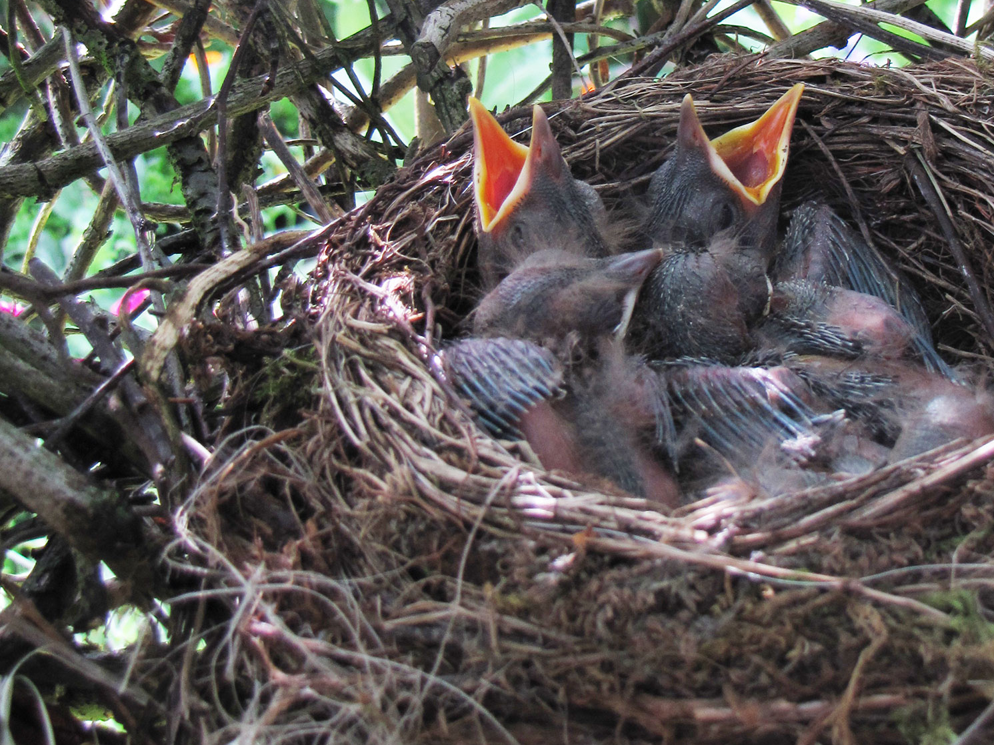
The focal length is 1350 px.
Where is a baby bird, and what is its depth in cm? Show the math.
Position in the image: (713, 235)
Endpoints: (681, 355), (791, 88)
Apparent size = sqrt((791 - 681)^2 + (355 - 88)^2) = 289 px
True size ≈ 5.0 cm
Depth = focal length * true size / apparent size = 1350 * 5.0 / 289 = 23.4 cm
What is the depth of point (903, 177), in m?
0.238
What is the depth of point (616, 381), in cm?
20.4
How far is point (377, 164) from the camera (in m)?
0.236
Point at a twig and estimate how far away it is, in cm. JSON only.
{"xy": [965, 270], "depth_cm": 21.9}
